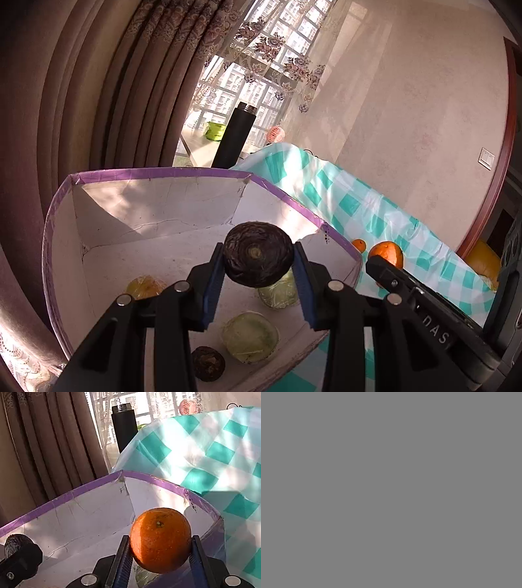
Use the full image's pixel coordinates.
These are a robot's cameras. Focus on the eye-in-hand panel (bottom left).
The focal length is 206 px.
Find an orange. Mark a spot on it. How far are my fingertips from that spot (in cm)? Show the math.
Where the fingertips would meet: pixel (162, 547), depth ~ 12.9 cm
Orange: pixel (160, 539), depth ~ 10.4 cm
Forward = object depth - fingertip depth = 10.4 - 12.9 = -2.5 cm
Right of the fingertips ~ -0.1 cm
Down from the fingertips ~ -1.2 cm
Straight-line distance = sqrt(forward**2 + right**2 + down**2) = sqrt((-2.5)**2 + (-0.1)**2 + (-1.2)**2) = 2.8 cm
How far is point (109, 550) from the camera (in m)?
0.364
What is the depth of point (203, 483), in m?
0.401
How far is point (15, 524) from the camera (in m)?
0.294
